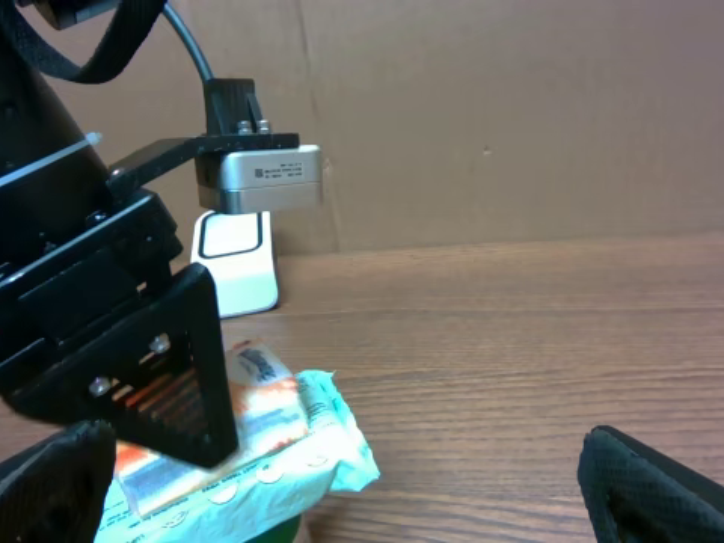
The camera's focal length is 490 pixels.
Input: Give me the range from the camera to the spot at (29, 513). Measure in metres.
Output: 0.071m
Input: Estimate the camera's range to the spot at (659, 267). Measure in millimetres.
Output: 512mm
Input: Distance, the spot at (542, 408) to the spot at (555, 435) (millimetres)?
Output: 27mm
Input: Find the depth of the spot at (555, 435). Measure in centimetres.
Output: 33.0cm
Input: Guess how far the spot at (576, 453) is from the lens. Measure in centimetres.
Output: 31.5cm
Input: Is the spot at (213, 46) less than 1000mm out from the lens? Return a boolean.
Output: true
